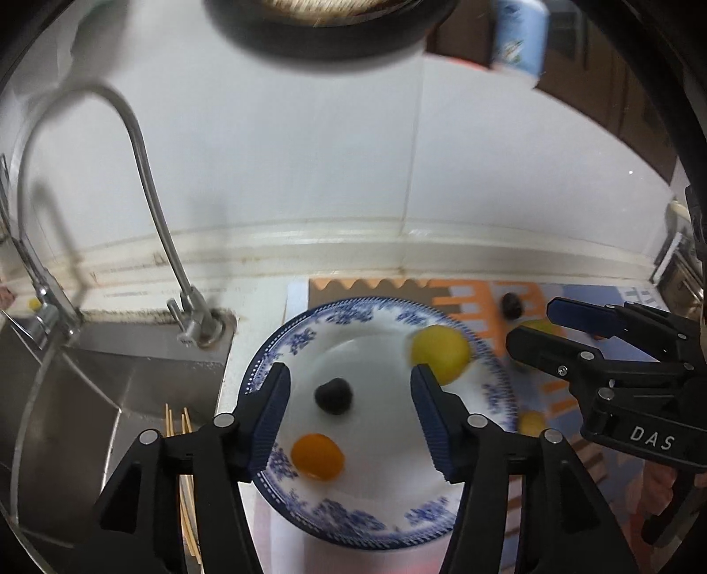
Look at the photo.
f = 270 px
So that the arms' paths don't cross, which object should the right-hand arm in the image handle, the faucet or the dark plum?
=> The dark plum.
Put a dot at the midpoint of the faucet and the dark plum: is the dark plum to the dot's left or right?
=> Right.
